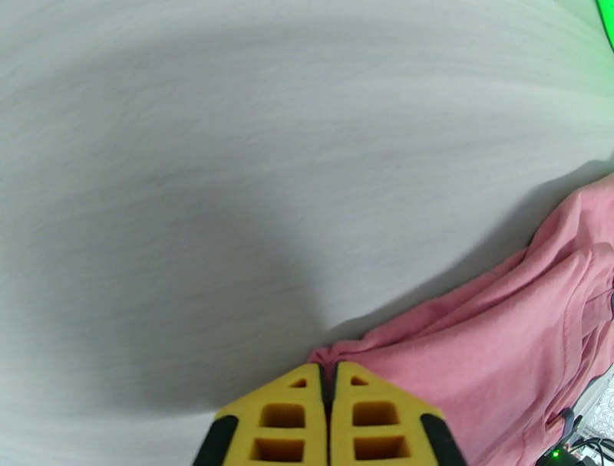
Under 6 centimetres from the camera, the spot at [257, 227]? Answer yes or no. No
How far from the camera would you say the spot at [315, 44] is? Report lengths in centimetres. 7.0
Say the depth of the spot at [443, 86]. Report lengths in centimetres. 8.4
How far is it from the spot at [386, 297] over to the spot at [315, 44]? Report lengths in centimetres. 7.2
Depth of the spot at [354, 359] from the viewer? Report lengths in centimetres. 8.8
